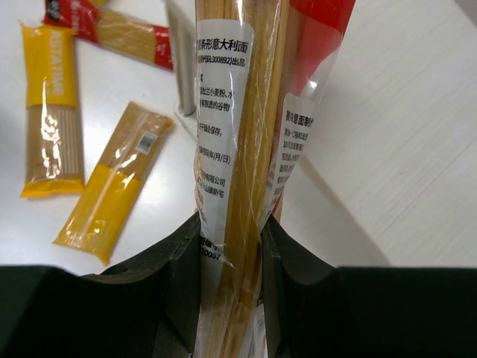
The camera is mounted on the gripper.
Query: Measured from the camera, what are the coordinates of the white label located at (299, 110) along x right, y down, z forward? Please use inches.
Result: (0.8, -1.0, 4.3)
Query: Along the camera axes (x right, y down, z forward), how far is the yellow packet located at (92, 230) from the camera in each direction? Give signed values in inches.
Result: (-10.0, 3.5, 19.0)
